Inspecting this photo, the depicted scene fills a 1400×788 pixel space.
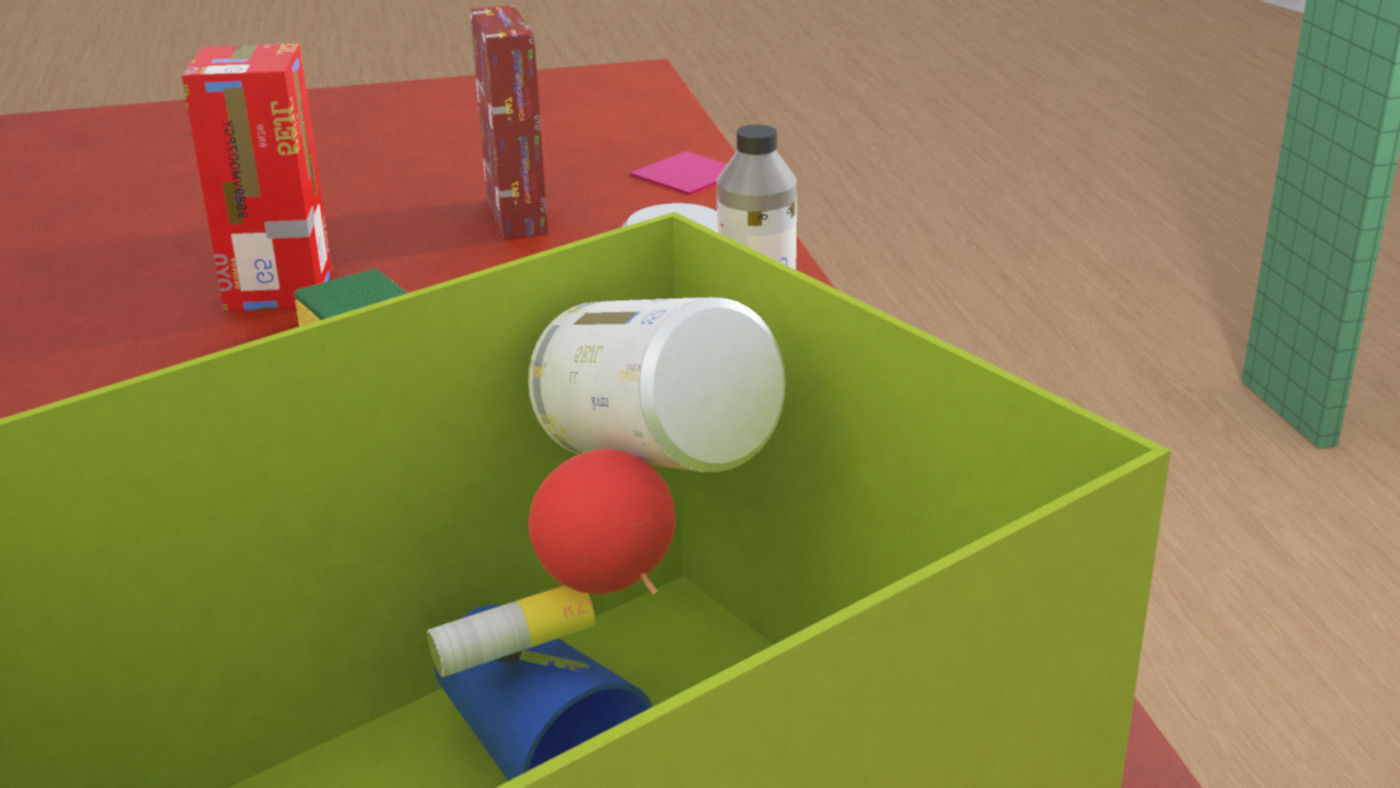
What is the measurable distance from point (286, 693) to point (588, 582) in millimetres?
178

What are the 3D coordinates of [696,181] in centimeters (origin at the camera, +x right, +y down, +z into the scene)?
(-0.3, -19.1, 141.2)

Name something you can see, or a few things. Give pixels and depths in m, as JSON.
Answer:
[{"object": "box", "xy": [258, 173], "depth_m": 1.146}]

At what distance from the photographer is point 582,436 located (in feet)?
2.316

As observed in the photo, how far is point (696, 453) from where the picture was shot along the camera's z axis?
65.6 cm

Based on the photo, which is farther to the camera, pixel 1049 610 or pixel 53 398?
pixel 53 398

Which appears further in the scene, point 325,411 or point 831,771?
point 325,411

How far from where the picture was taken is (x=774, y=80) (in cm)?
402.3

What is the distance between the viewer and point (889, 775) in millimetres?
535

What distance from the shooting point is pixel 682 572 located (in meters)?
0.877

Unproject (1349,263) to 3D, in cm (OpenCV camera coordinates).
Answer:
(93.0, -18.7, 224.3)

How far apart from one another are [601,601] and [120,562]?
10.67 inches

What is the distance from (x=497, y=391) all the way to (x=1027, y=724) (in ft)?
0.986

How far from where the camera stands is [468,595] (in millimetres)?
784

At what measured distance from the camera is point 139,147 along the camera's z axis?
1.525 meters

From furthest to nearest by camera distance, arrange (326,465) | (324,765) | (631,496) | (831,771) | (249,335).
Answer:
(249,335) → (324,765) → (326,465) → (631,496) → (831,771)

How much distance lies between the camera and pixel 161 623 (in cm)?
68.0

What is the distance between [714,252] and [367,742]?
0.291 metres
